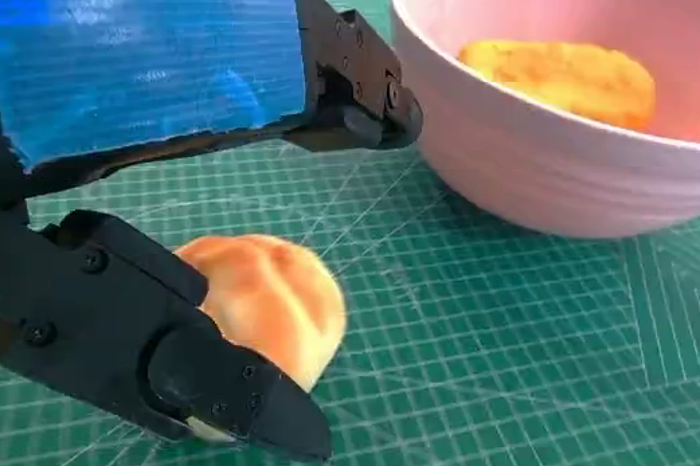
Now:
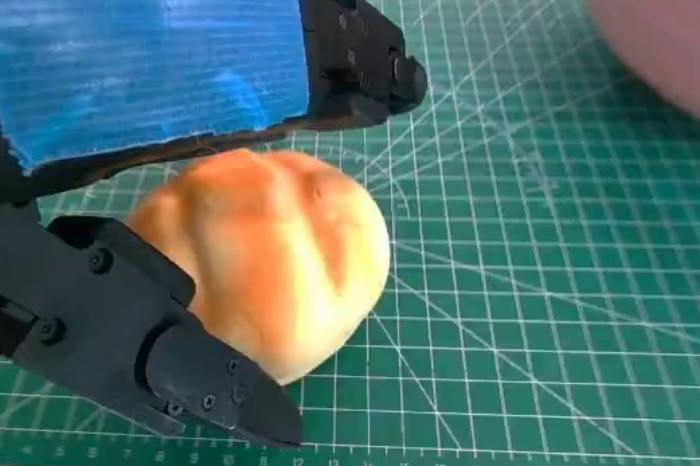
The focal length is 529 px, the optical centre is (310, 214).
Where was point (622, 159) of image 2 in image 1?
[461, 259]
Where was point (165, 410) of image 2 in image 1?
on the gripper
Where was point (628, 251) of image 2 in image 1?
[480, 337]
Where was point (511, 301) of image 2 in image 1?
[404, 397]
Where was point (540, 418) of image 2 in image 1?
out of view
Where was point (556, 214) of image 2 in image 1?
[423, 314]
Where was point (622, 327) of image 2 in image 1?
[489, 401]
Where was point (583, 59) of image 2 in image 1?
[416, 177]
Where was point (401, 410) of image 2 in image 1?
out of view
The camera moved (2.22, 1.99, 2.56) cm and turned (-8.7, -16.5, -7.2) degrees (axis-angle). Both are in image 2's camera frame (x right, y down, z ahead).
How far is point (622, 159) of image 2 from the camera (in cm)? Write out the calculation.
Same point in image 1: (461, 259)
Lens distortion: small
Corrected for the turn = (461, 259) rotated by (8.7, 16.5, 7.2) degrees = (642, 210)
Parallax in y = 210 − 159 = 51 px
Pixels from centre = 210 − 214 = -4 px
Depth = (focal length × move down − pixels from centre × move ahead) / parallax = (529 × 1.99 − (-4) × 2.56) / 51 = (1052.71 − (-10.24)) / 51 = 1062.95 / 51 = 20.8 cm
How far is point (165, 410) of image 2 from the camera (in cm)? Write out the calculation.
Same point in image 1: it moves with the camera, so can't triangulate
Estimated depth ≈ 9.1 cm
